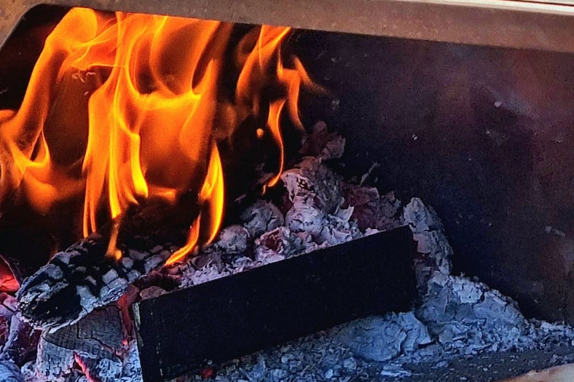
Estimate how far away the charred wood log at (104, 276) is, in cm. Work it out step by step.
Edge pixels: (25, 320), (173, 244)
True size ≈ 31.5 cm
Size in pixels = sqrt((173 - 25)^2 + (320 - 244)^2) = 166 px
Focal length ≈ 1470 px
Distance from the camera = focal length * true size / size in pixels = 1470 * 31.5 / 166 = 278.9 cm
